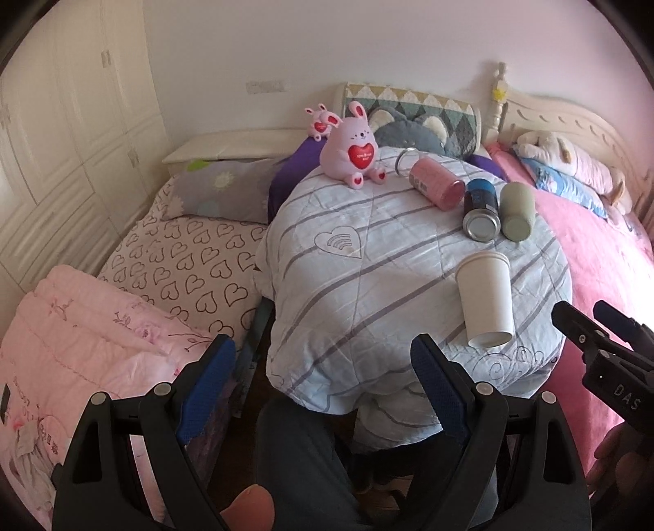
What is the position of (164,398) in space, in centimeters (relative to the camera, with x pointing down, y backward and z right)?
(4.3, -6.3, -5.2)

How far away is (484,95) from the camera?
0.897 metres

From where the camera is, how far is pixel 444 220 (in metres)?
0.386

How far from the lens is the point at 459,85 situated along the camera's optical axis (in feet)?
3.007

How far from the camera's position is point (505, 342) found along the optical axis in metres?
0.213

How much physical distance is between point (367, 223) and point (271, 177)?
0.779 m

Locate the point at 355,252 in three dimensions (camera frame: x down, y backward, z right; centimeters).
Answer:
(-2.2, -33.6, 4.6)

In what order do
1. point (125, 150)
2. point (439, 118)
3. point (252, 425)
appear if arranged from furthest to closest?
1. point (125, 150)
2. point (439, 118)
3. point (252, 425)

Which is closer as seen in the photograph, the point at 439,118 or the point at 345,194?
the point at 345,194

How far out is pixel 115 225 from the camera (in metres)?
1.319

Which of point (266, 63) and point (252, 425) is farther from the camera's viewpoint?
point (266, 63)

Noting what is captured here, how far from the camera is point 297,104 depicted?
1.271 m

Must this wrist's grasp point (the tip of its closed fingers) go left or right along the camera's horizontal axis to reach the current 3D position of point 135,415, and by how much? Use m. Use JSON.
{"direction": "left", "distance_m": 0.061}

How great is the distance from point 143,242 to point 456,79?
1829 millimetres

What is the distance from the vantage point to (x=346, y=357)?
0.941 feet

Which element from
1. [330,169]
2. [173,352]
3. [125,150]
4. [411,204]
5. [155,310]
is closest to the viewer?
[411,204]

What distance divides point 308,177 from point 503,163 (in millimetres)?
1072

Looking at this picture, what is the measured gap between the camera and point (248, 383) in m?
0.838

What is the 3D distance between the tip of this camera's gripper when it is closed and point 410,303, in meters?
0.182

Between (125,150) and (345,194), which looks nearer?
(345,194)

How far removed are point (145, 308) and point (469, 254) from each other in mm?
783

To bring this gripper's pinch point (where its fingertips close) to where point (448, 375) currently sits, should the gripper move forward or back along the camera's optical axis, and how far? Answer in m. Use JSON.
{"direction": "back", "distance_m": 0.053}

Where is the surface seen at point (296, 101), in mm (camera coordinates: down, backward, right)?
(-992, -1252, -147)

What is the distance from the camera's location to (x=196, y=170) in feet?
3.756

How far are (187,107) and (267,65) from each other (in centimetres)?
72.1

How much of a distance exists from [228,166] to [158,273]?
2.008 ft

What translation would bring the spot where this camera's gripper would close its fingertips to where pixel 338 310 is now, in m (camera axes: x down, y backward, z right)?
(0.014, -0.156, 0.020)
